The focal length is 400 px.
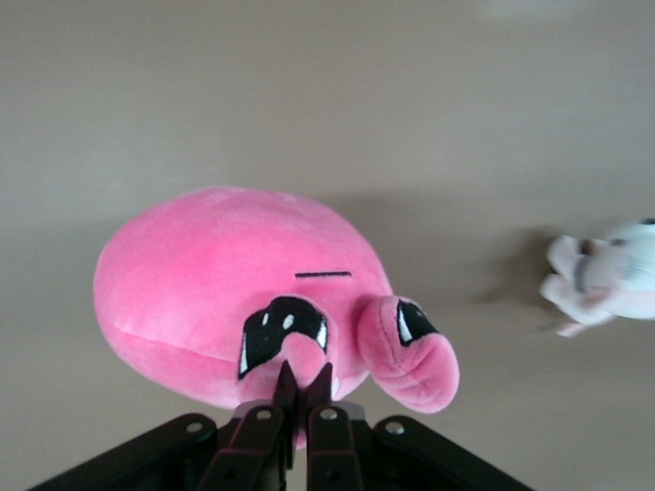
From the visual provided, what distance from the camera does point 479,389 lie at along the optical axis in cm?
59.3

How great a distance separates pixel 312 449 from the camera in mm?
96

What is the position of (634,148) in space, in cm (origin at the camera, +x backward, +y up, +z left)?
(-55.4, 14.3, -42.8)

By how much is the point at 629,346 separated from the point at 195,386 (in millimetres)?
676

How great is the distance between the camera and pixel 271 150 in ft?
1.662

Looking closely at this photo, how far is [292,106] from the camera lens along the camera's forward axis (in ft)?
1.640

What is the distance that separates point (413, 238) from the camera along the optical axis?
1.786 ft

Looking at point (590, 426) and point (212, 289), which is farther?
point (590, 426)

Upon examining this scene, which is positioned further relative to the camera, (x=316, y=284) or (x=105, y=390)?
(x=105, y=390)

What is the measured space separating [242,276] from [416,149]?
39.1 cm

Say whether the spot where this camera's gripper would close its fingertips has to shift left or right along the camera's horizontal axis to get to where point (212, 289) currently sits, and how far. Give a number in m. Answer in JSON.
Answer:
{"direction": "left", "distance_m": 0.048}

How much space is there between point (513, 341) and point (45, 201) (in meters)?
0.663

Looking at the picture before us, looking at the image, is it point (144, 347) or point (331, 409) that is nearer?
point (331, 409)

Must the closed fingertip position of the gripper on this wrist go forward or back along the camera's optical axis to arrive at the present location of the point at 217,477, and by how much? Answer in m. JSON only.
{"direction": "back", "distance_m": 0.079}

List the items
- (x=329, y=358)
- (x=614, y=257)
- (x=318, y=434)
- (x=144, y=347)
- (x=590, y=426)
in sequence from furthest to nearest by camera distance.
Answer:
1. (x=590, y=426)
2. (x=614, y=257)
3. (x=144, y=347)
4. (x=329, y=358)
5. (x=318, y=434)

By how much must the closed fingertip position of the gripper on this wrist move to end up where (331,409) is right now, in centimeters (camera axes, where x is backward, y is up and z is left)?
(4.4, 1.4, -1.0)

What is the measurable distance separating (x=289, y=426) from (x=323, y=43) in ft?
1.577

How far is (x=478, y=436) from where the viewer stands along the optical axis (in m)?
0.607

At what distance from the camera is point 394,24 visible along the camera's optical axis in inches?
19.49

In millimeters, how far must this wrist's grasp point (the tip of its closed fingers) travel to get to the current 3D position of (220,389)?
45

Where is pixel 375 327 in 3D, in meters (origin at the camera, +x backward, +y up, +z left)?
(-0.183, -0.036, -0.020)

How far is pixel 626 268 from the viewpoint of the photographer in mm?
419

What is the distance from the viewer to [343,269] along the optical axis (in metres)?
0.204

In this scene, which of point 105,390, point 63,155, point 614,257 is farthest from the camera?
point 105,390

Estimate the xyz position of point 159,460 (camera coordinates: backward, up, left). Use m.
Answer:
(-0.097, -0.052, 0.042)

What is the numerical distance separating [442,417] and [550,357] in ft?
0.613

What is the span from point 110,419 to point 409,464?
58.1 cm
